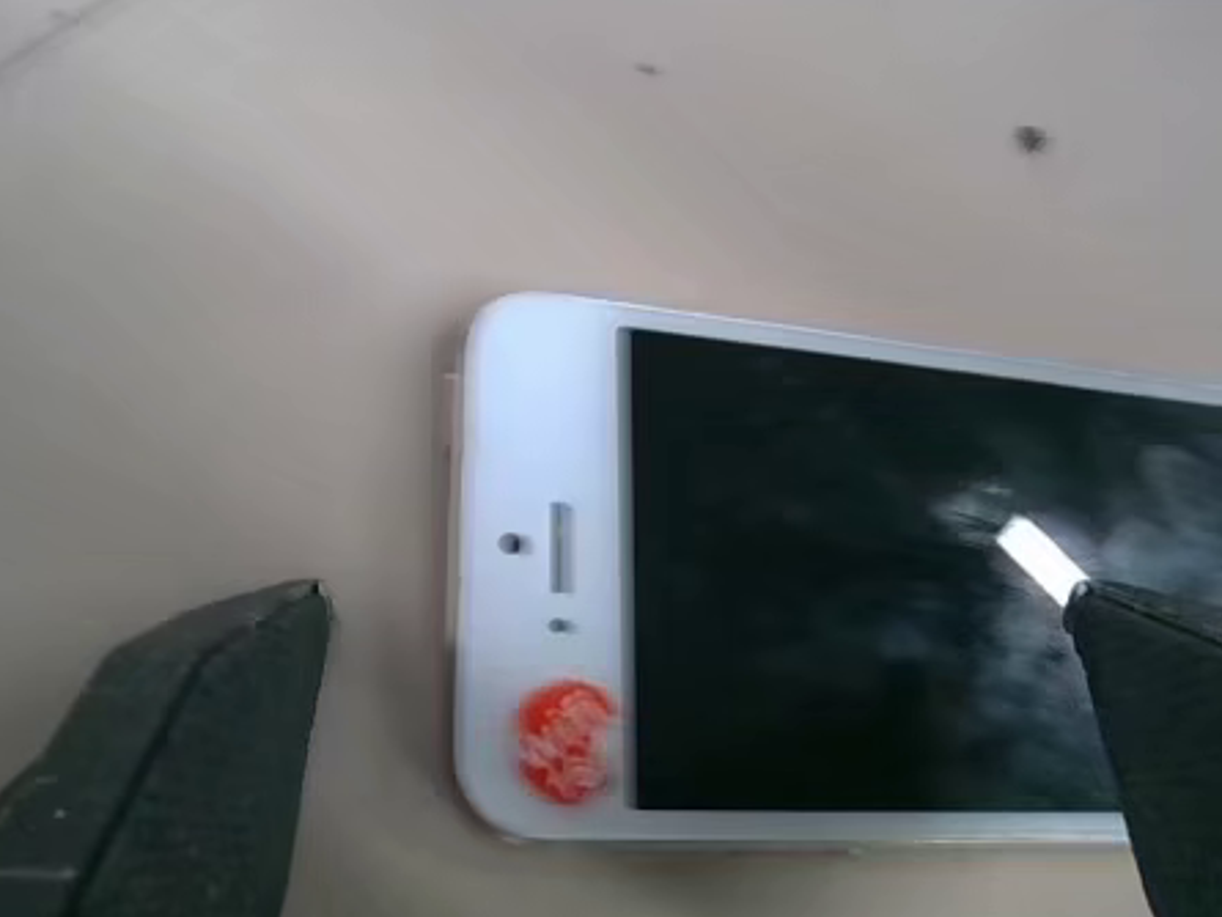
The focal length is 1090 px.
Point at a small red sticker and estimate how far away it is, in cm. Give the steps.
Position in the image: (567, 720)
Edges: (567, 682), (567, 803)
Size in pixels = 803 - 682 = 121 px
True size: about 1.1 cm
Depth = focal length * true size / size in pixels = 1090 * 1.1 / 121 = 9.9 cm
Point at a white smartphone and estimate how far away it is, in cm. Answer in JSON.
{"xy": [751, 624], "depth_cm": 11.2}
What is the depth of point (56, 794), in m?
0.06
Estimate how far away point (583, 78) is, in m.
0.13
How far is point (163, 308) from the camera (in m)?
0.11
